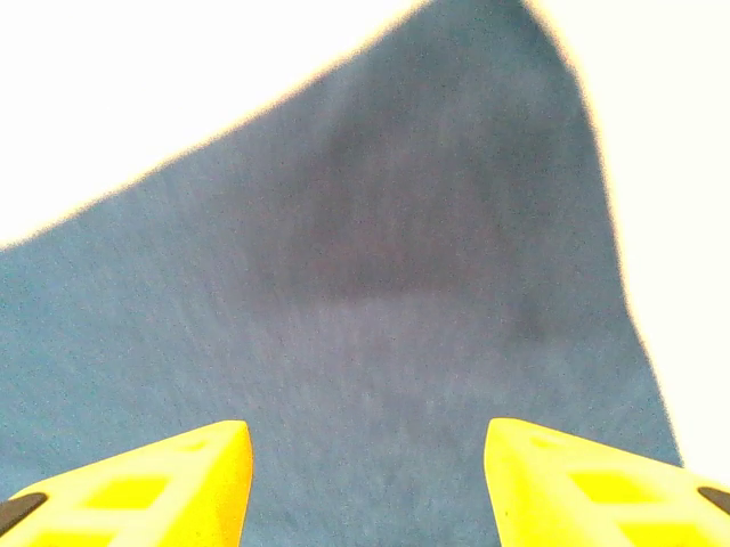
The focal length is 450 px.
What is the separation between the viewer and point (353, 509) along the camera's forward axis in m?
0.135

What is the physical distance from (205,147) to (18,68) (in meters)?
0.063

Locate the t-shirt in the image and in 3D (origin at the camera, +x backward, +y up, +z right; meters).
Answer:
(399, 286), at (-0.121, -0.003, 0.011)

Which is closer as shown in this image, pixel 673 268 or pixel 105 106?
pixel 673 268

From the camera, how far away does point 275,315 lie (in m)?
0.129

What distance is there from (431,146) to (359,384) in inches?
2.67

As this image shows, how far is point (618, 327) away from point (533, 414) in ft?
0.103

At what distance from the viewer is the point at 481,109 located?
10.9cm

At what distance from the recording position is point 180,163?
0.415 ft

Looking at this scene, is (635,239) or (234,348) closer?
(635,239)

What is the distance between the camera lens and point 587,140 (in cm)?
10.6

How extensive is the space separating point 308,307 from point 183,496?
0.068 m

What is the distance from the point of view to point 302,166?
0.120 meters

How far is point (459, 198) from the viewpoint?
114mm

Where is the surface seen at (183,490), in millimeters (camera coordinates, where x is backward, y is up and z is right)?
(-64, -31, -26)

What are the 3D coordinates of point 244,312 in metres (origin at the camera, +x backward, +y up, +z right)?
(-0.131, -0.011, -0.034)

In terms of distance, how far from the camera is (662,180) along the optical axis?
105 millimetres
